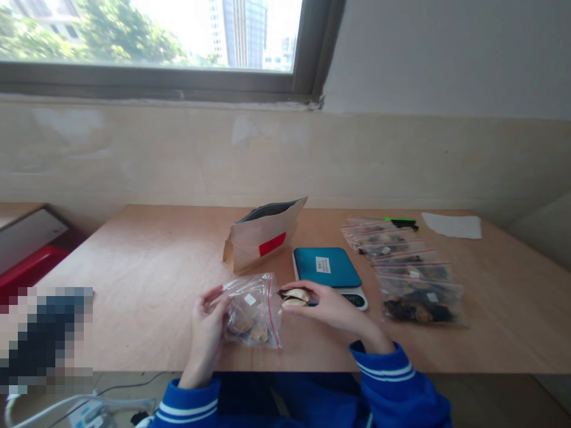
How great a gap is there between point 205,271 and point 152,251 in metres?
0.16

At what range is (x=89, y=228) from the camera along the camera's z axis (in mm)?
666

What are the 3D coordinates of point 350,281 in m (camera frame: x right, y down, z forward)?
(0.133, 0.187, 0.408)

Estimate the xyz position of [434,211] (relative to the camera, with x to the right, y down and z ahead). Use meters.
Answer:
(0.507, -0.011, 0.708)

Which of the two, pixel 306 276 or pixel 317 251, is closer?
pixel 306 276

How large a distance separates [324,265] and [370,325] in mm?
182

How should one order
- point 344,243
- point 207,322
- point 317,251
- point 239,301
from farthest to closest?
point 344,243
point 317,251
point 239,301
point 207,322

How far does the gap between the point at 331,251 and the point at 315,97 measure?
46.8 centimetres

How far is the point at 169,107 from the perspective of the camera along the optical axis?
0.41 metres

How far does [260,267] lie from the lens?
44.9 centimetres

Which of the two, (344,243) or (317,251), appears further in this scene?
(344,243)

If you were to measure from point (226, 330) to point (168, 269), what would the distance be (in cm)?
21.9

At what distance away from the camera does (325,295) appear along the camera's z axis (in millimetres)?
300

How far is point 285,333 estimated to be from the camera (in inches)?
13.40

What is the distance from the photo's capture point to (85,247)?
0.43 metres

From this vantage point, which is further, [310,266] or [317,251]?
[317,251]

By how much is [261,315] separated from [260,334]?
1.44 inches

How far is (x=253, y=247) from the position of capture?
34.4 cm

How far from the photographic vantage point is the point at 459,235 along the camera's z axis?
0.63m

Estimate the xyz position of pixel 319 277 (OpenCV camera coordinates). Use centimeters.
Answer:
(7.1, 18.0, 41.1)

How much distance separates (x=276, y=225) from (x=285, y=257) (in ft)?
0.65

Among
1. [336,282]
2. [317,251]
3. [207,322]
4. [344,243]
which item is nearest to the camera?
[207,322]

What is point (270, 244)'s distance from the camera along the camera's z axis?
0.37m
